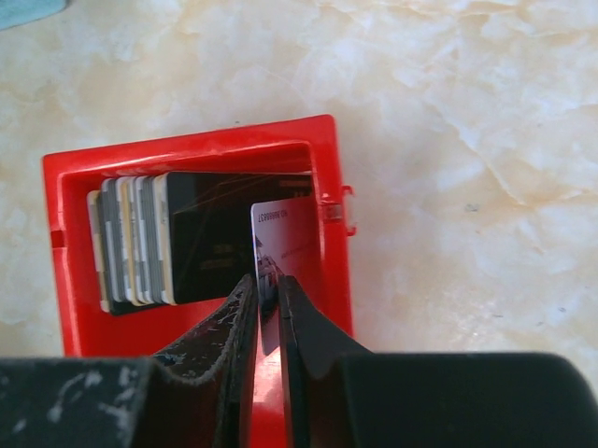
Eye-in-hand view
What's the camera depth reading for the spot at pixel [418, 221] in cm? 21.3 centimetres
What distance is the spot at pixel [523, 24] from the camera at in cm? 20.2 centimetres
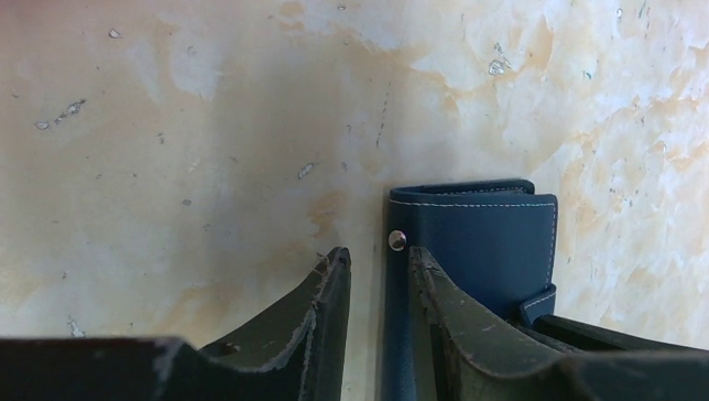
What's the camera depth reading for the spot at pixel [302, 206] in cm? 14.4 centimetres
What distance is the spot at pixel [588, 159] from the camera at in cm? 21.5 centimetres
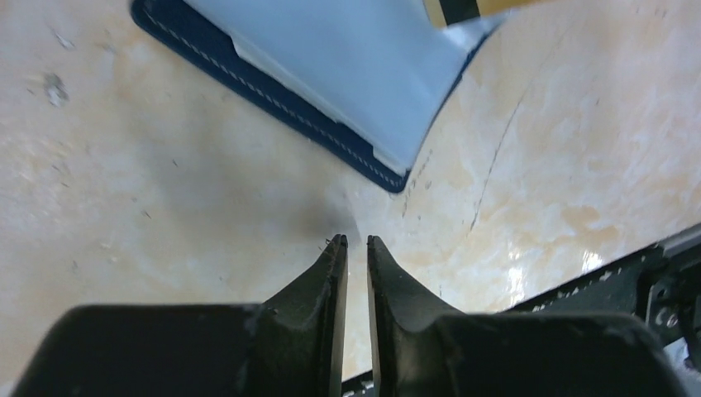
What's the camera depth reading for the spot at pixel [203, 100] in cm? 12.2 centimetres
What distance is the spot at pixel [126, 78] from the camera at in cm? 11.3 centimetres
